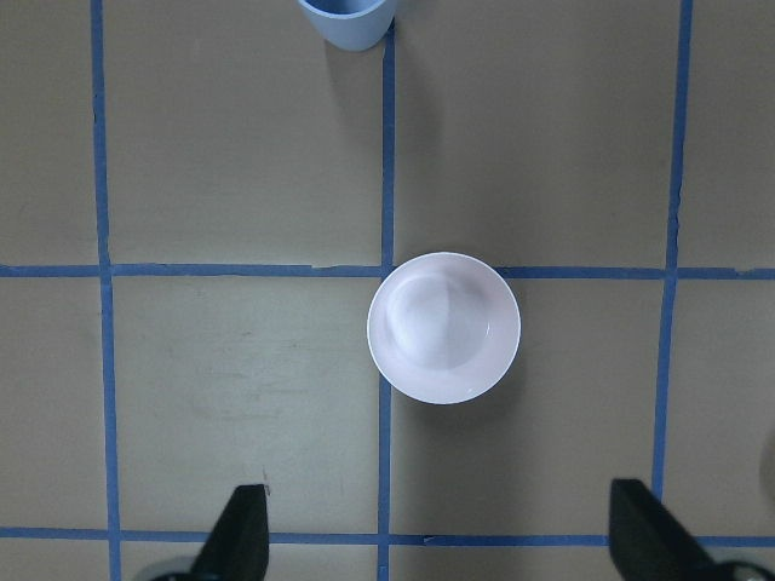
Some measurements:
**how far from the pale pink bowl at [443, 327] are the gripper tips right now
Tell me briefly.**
Right now, the pale pink bowl at [443, 327] is 0.318 m from the gripper tips.

